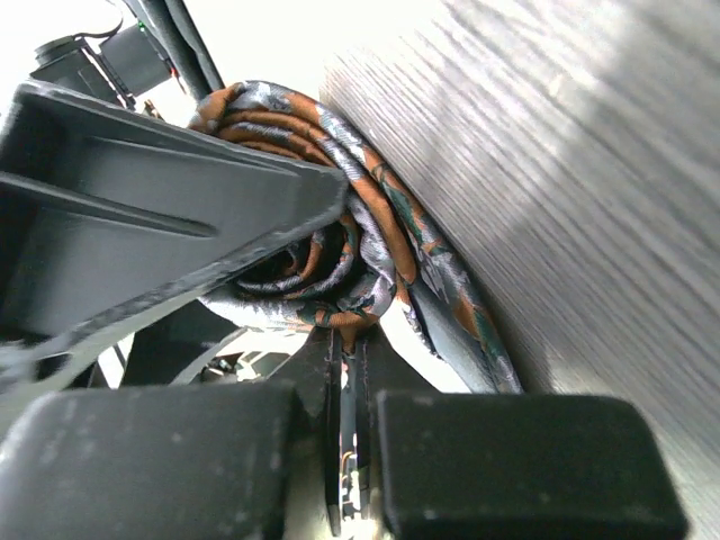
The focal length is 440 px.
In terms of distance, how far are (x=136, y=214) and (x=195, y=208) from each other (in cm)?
1.4

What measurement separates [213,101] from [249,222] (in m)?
0.041

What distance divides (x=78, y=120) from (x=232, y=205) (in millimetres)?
45

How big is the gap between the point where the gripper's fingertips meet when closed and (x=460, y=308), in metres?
0.054

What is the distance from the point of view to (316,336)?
0.116m

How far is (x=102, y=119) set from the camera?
110 mm

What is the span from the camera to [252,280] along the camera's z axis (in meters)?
0.142

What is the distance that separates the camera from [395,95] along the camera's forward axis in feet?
0.268

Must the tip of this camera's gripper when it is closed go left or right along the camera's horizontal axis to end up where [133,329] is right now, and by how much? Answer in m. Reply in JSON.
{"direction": "left", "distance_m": 0.056}

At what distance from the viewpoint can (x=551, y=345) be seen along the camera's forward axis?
8.6 centimetres

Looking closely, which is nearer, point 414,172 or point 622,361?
point 622,361

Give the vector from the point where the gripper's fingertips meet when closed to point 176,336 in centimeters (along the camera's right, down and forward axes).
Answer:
(-6.9, 0.8, 1.9)

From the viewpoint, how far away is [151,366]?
167mm

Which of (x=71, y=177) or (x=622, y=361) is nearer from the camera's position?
(x=622, y=361)

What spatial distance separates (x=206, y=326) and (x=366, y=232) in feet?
0.278

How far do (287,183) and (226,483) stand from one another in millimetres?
91

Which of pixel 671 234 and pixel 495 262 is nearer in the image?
pixel 671 234

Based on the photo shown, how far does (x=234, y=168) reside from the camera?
114mm

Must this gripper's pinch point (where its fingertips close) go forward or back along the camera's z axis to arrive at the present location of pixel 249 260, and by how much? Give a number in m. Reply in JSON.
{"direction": "back", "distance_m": 0.038}

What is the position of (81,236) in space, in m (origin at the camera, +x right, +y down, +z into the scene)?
(-0.070, -0.008, 0.109)

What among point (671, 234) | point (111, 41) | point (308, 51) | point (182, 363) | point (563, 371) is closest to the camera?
point (671, 234)

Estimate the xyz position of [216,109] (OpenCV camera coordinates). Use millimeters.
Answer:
(-41, -46, 125)

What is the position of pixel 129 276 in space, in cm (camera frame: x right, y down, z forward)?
(-5.7, 0.2, 10.7)

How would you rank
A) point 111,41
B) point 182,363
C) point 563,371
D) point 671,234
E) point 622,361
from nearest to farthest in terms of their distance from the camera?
point 671,234 → point 622,361 → point 563,371 → point 182,363 → point 111,41

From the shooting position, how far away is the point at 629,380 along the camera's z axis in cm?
6.9

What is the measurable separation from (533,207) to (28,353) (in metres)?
0.105

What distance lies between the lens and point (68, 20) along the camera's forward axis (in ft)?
2.254
